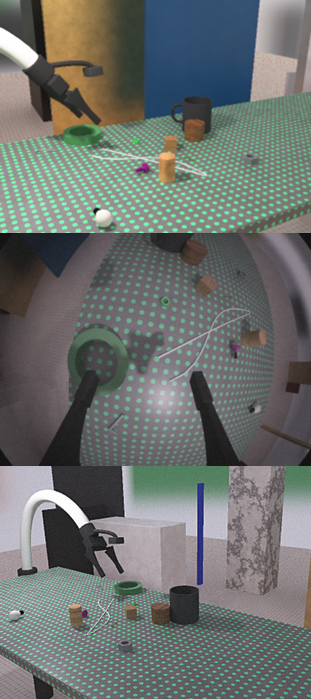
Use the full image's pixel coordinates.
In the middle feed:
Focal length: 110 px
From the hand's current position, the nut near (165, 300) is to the right.
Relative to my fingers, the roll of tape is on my left.
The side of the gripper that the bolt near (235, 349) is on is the right.
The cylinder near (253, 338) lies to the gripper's right.
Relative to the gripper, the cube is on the right.
